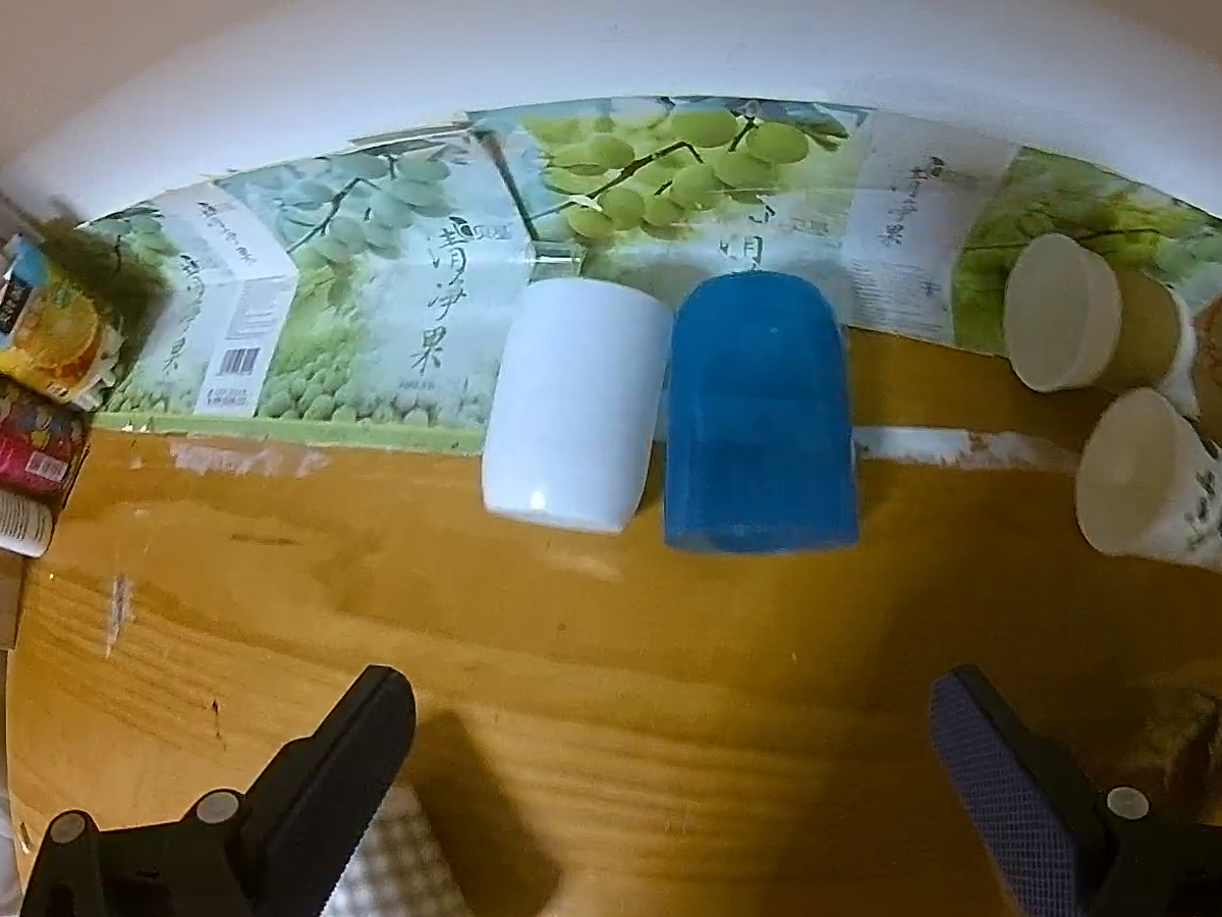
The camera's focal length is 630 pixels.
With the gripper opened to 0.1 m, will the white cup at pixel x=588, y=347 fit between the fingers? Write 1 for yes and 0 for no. 1
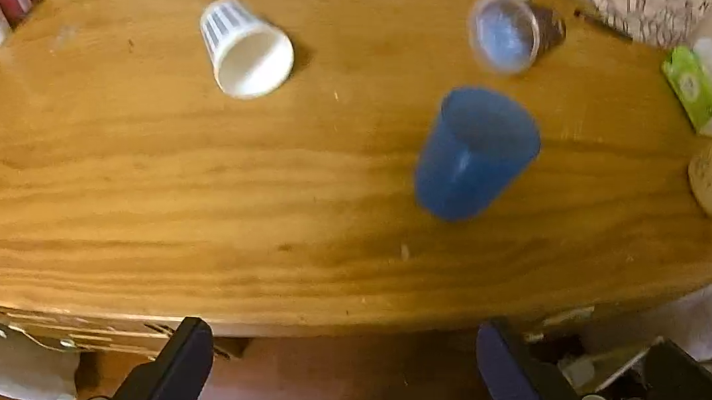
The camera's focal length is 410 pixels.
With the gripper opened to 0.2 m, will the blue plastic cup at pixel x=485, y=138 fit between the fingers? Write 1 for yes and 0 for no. 1
